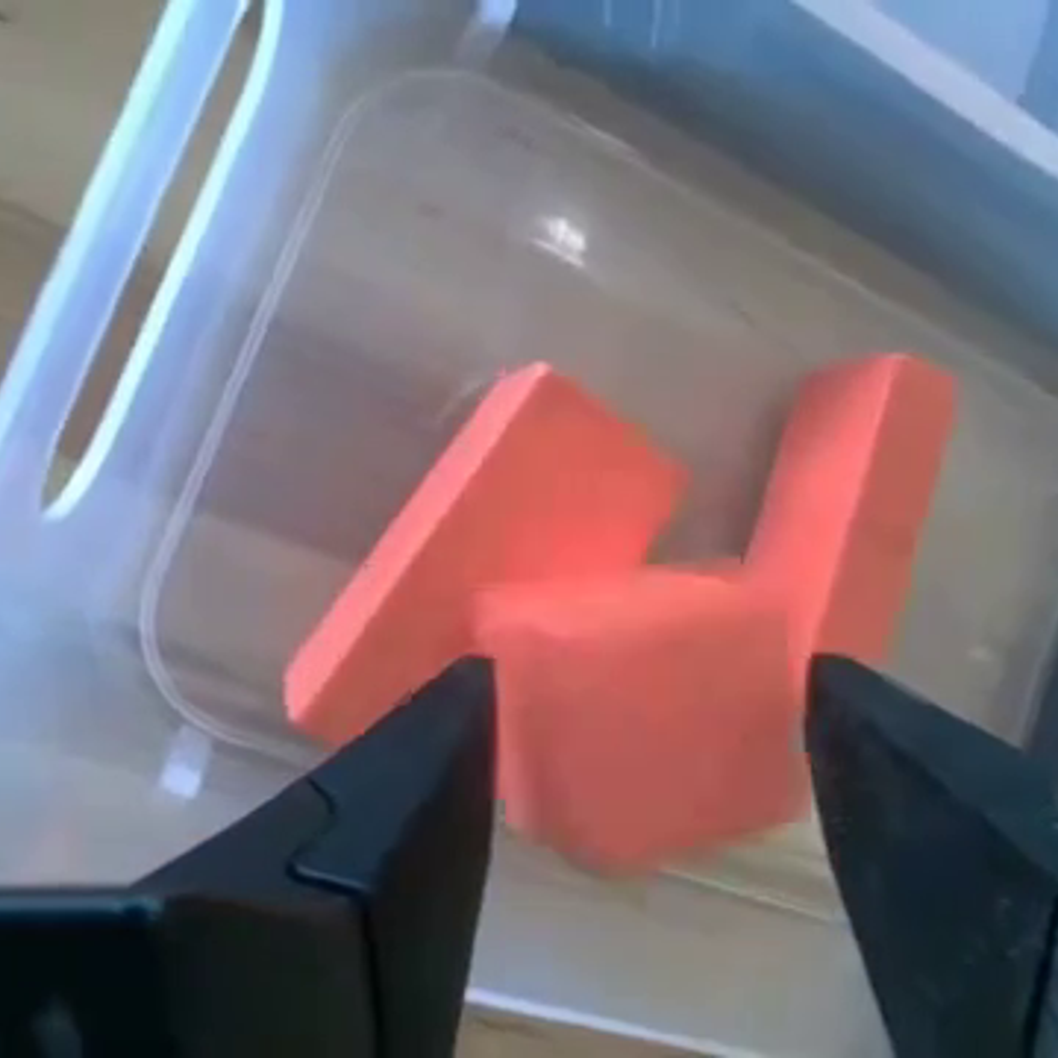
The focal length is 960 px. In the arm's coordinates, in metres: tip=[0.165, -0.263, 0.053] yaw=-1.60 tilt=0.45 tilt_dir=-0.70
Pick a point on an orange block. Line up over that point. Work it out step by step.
Orange block: at (877, 407)
Going straight down, the gripper lands at: (631, 678)
Gap right in the image ≈ 0.053 m
Gap up in the image ≈ 0.039 m
Image right, in the arm's axes = (cos(yaw), sin(yaw)) = (cos(-1.60), sin(-1.60)) = (-0.029, -1.000)
Image up, in the arm's axes = (-sin(yaw), cos(yaw)) = (1.000, -0.029)
Move = gap right * image right + gap up * image up = 0.053 * (-0.029, -1.000) + 0.039 * (1.000, -0.029) = (0.037, -0.054) m
Target = tip + move = (0.165, -0.263) + (0.037, -0.054) = (0.202, -0.317) m
Distance to move = sqrt(0.037^2 + (-0.054)^2) = 0.065 m
Already lined up (within 0.02 m)? 0.065 >= 0.02, so no
